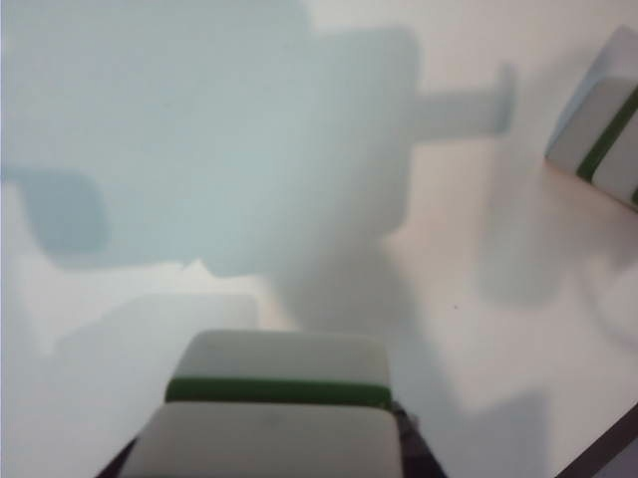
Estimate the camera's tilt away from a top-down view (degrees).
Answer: 26 deg
